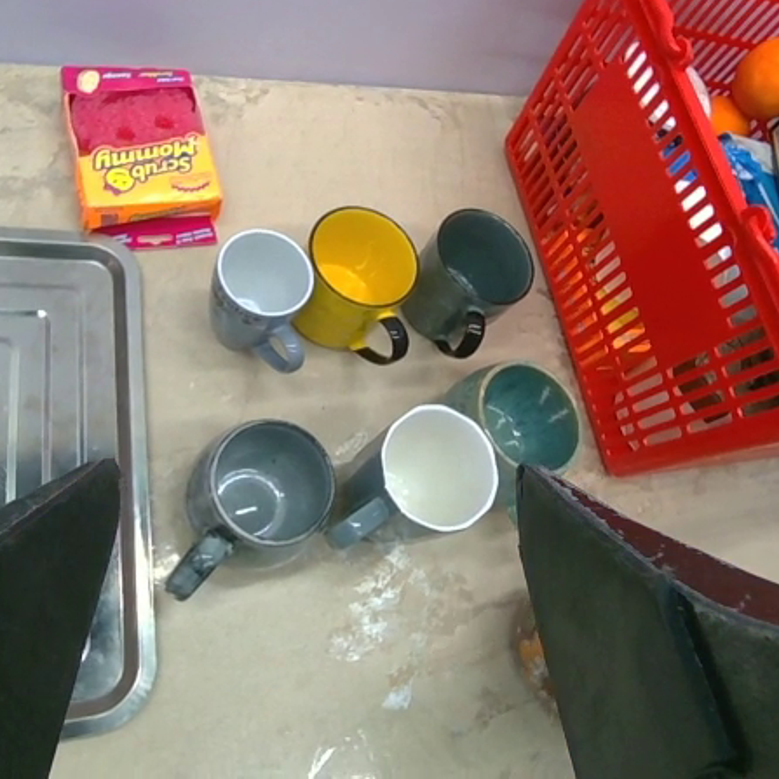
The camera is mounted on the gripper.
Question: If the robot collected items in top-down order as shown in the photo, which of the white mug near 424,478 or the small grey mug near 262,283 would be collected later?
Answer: the white mug

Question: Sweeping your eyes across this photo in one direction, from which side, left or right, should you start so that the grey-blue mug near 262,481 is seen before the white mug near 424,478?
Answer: left

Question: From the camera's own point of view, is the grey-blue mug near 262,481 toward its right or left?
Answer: left

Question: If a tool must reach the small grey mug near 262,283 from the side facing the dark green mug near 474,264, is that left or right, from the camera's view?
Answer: right

